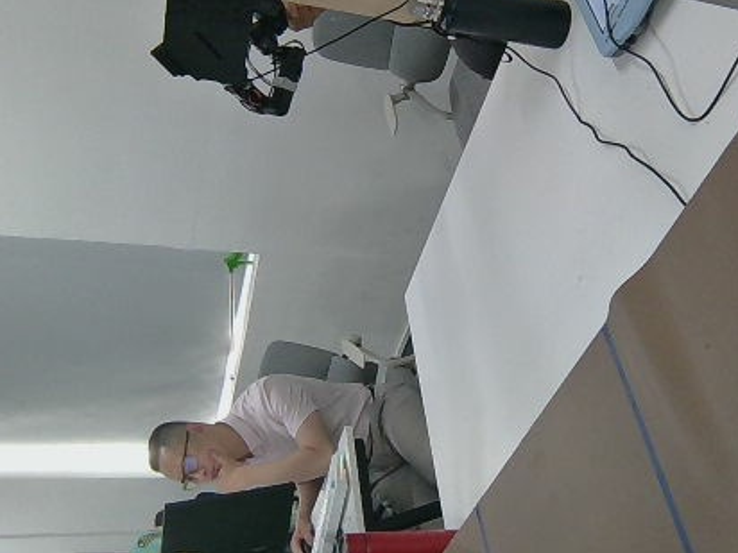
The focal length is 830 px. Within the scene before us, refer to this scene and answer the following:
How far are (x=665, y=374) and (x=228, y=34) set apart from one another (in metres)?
0.803

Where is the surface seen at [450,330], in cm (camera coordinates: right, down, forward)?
(15.3, 10.1, 154.8)

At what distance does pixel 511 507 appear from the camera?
3.297 feet

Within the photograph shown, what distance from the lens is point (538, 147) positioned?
48.42 inches

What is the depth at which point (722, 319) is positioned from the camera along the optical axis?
0.640 meters

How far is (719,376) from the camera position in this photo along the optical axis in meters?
0.642

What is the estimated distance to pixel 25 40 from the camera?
2627mm

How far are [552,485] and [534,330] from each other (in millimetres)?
337

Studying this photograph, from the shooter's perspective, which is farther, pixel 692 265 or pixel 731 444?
pixel 692 265

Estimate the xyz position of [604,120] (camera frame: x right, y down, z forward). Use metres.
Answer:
(0.304, -0.201, 1.044)

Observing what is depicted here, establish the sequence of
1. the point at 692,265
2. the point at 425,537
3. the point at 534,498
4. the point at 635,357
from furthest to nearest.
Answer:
the point at 425,537
the point at 534,498
the point at 635,357
the point at 692,265

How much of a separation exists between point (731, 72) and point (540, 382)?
52.8 cm

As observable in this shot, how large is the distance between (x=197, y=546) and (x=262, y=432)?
49.6 centimetres

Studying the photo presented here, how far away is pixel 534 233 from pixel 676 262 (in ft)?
1.712

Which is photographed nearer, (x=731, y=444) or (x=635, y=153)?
(x=731, y=444)

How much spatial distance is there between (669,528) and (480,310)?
73.4 cm

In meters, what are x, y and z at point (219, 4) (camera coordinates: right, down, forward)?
(-0.207, -0.379, 1.171)

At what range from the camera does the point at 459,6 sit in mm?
1118

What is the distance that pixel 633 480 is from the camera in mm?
753

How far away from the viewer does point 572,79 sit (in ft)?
3.721

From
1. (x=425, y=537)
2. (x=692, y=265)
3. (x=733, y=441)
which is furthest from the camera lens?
(x=425, y=537)

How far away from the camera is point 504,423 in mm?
1279

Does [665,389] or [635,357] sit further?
[635,357]
